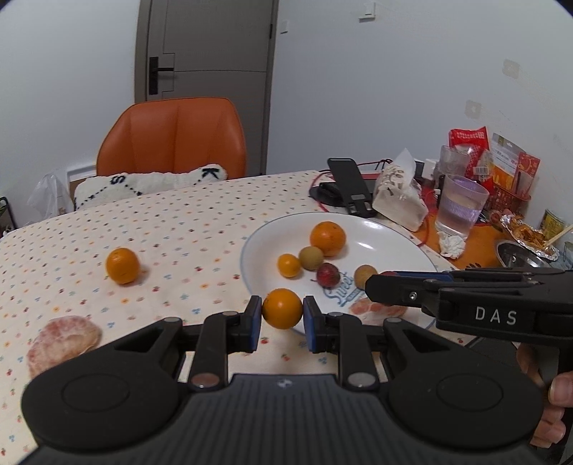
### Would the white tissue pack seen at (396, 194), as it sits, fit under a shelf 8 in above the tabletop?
yes

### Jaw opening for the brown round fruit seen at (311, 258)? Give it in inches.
1.0 in

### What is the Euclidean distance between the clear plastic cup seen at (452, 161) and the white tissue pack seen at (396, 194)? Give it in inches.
10.1 in

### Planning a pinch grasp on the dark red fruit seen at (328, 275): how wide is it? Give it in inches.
1.0 in

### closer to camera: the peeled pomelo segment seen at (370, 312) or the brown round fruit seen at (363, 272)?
the peeled pomelo segment

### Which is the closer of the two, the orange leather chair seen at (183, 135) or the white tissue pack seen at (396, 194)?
the white tissue pack

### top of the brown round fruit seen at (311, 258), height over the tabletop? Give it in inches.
1.1 in

